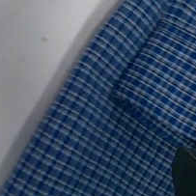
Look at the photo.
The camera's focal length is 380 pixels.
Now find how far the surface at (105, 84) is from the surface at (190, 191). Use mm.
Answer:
108 millimeters.
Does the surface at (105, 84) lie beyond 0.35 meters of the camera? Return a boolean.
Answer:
False
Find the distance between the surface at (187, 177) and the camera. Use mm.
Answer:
127 millimeters.
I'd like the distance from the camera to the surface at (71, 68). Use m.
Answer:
0.225 meters.
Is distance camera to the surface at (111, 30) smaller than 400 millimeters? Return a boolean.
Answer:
True
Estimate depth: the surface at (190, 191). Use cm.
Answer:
12.3 centimeters.
